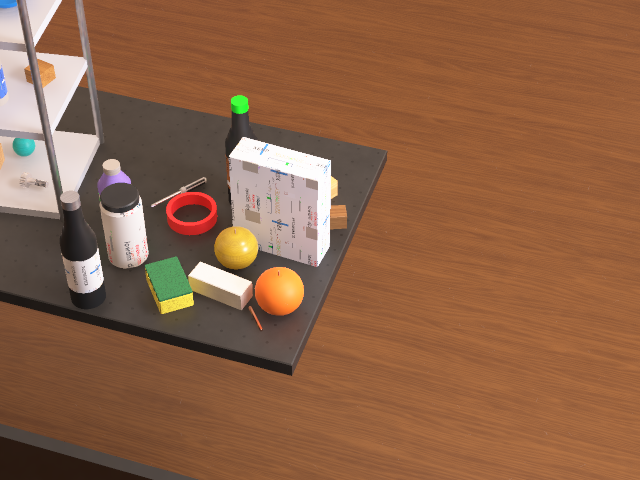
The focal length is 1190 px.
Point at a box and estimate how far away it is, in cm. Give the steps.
Position in the image: (282, 199)
Edge pixels: (230, 188), (329, 215)
Size in the image = √((329 − 230)² + (215 − 188)²) = 103 px
Actual size ≈ 17.6 cm
Distance from the camera = focal length × actual size ÷ size in the image = 1190 × 17.6 ÷ 103 = 203.3 cm
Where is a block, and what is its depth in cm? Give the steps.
Position in the image: (220, 285)
Edge pixels: (190, 273), (250, 297)
Size in the image = √((250 − 190)² + (297 − 273)²) = 65 px
Actual size ≈ 11.2 cm
Distance from the camera = focal length × actual size ÷ size in the image = 1190 × 11.2 ÷ 65 = 205.0 cm
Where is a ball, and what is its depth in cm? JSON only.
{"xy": [23, 146], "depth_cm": 226.6}
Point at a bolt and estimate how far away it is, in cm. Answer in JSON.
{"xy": [29, 180], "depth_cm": 221.7}
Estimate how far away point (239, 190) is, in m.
2.053
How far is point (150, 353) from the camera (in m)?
3.063
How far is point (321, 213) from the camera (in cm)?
203.7
